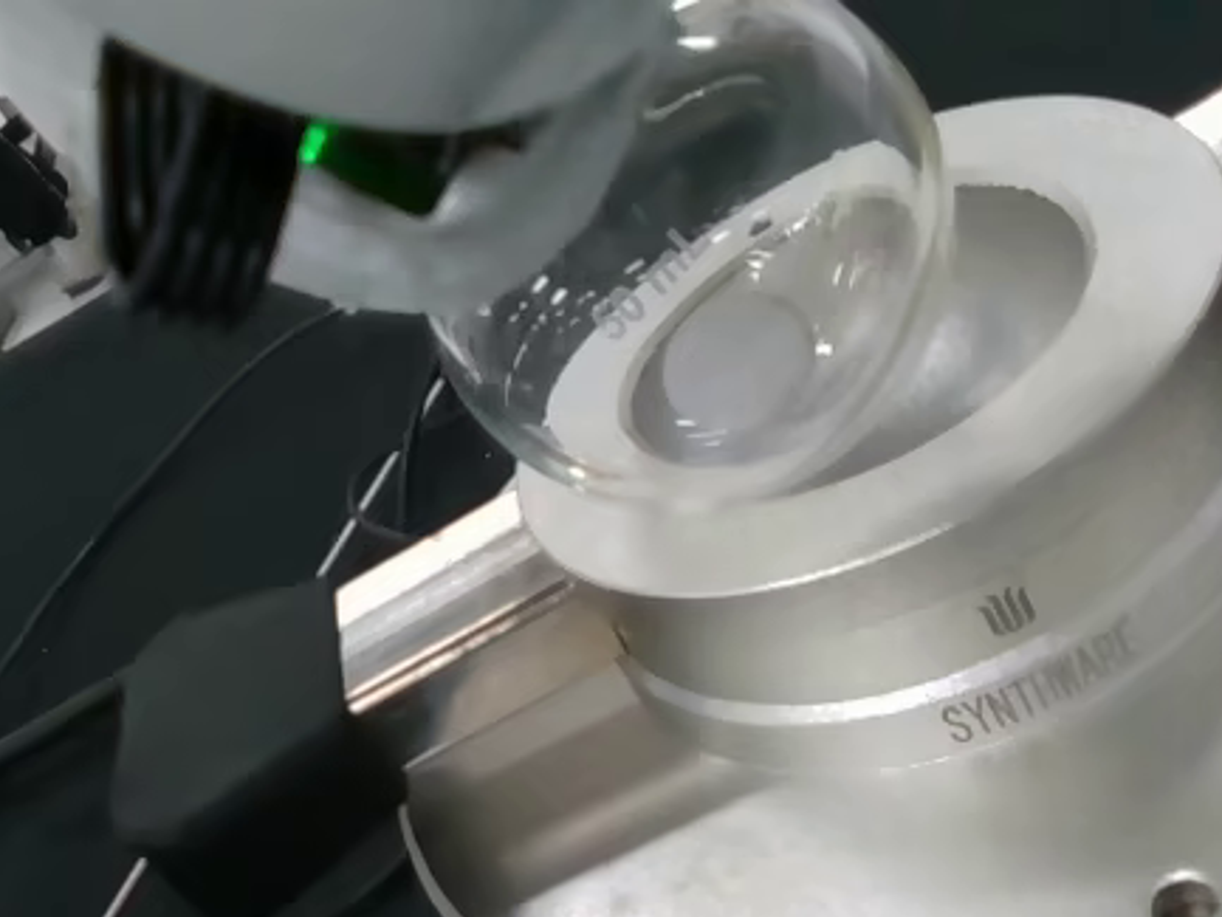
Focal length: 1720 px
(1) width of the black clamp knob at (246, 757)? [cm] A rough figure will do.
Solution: roughly 3cm
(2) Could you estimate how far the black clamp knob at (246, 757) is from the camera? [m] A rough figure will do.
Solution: roughly 0.19m
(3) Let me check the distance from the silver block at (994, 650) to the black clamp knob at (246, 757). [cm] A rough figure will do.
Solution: roughly 8cm
